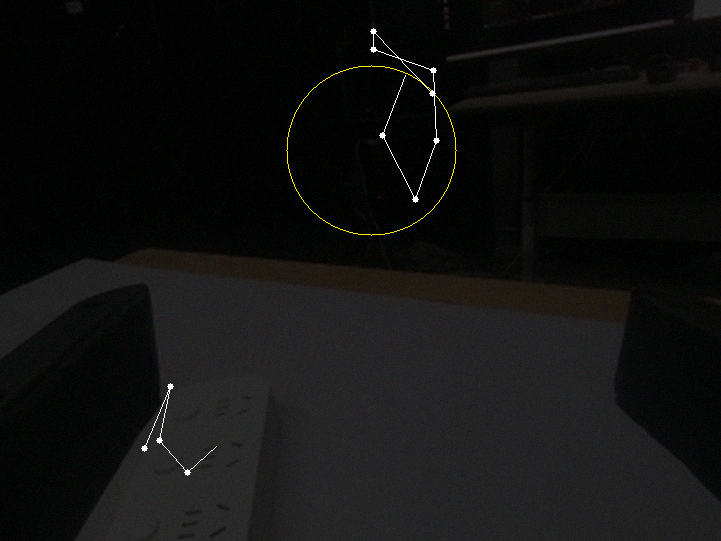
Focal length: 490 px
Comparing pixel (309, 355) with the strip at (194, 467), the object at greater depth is pixel (309, 355).
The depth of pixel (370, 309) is forty-eight centimetres.
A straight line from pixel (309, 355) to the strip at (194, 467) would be sixteen centimetres long.
